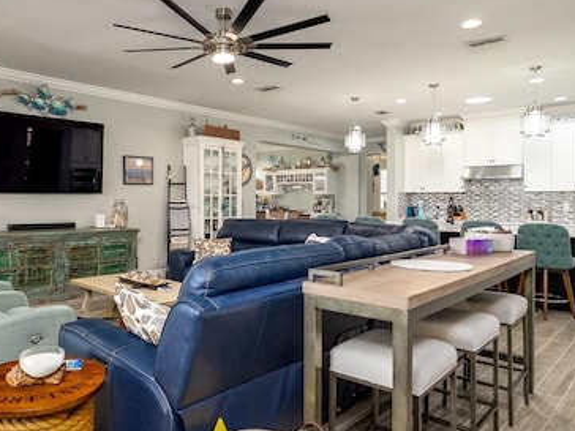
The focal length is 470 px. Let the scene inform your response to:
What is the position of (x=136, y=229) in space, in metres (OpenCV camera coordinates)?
(-1.87, 0.18, 5.58)

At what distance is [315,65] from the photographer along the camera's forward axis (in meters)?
4.99

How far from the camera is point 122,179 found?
599 cm

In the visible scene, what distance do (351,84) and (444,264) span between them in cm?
396

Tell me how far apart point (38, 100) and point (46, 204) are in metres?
1.21

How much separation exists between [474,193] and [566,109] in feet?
5.43

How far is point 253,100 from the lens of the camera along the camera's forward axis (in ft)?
21.8

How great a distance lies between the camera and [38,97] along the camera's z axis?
4968 millimetres

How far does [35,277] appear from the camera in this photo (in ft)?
15.1

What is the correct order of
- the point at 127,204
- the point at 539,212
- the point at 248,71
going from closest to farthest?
the point at 248,71
the point at 127,204
the point at 539,212

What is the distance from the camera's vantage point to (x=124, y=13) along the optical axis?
3368mm

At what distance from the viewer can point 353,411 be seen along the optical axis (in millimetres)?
2695

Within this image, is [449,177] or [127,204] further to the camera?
[449,177]

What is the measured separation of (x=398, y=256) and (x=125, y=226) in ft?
13.9

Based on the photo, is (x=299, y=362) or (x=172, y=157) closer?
(x=299, y=362)

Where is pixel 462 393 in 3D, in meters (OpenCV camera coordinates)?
(0.99, 1.05, 2.99)

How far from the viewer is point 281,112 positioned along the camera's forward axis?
7.68 m

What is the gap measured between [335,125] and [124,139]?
4.45m

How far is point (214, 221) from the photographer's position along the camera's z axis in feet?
22.7

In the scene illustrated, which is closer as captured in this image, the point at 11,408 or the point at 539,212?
the point at 11,408

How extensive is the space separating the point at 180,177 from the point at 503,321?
4.96 meters

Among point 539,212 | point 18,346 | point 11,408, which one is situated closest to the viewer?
point 11,408

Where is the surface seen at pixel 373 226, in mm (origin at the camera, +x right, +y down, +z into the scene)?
(792, 105, 4757)
